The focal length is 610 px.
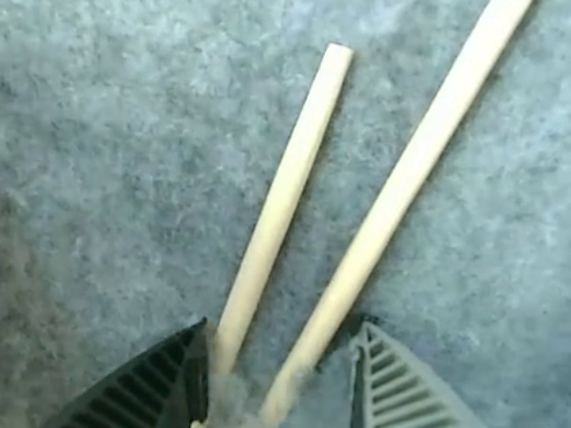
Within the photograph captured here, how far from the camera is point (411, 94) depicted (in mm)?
111

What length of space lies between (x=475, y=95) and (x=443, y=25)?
13 millimetres

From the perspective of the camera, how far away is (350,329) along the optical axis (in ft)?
0.400

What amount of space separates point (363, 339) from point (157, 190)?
0.049 m

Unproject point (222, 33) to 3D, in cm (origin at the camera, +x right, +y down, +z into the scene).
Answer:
(-1.1, -3.2, 11.1)

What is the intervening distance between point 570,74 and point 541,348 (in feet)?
0.164

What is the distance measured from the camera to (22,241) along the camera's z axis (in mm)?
124

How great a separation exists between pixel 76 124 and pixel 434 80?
6.6 cm

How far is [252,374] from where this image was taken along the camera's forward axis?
4.96 inches

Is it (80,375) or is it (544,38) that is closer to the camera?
(544,38)

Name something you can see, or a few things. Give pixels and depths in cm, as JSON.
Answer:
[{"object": "longer stick", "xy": [424, 148], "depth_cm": 10.9}, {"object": "shorter stick", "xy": [280, 203], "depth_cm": 11.2}]

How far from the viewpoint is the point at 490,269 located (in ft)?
0.382

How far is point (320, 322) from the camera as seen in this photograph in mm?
117

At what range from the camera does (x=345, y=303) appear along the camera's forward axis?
0.382 ft

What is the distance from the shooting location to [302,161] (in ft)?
0.363

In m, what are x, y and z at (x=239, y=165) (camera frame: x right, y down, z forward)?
(-0.009, -0.009, 0.116)
